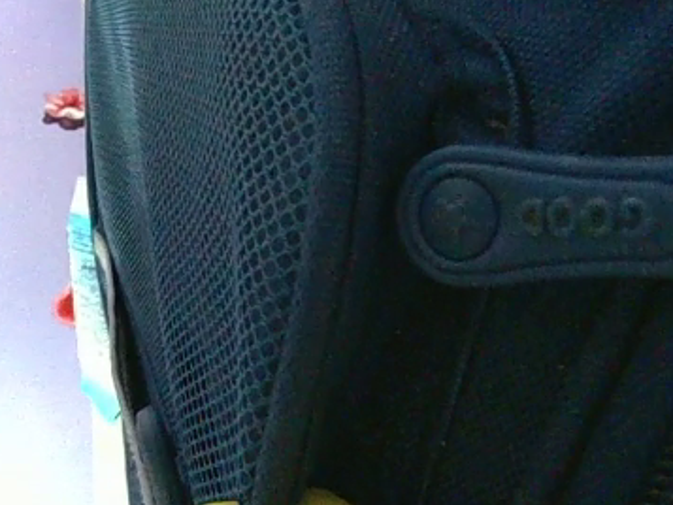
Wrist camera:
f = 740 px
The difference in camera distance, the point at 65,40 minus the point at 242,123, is 53 cm.
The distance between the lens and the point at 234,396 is 9 cm.
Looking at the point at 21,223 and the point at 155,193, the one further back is the point at 21,223.
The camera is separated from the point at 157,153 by 10 cm.
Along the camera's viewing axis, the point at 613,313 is 9 cm out.
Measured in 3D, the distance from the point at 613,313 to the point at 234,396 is 5 cm.
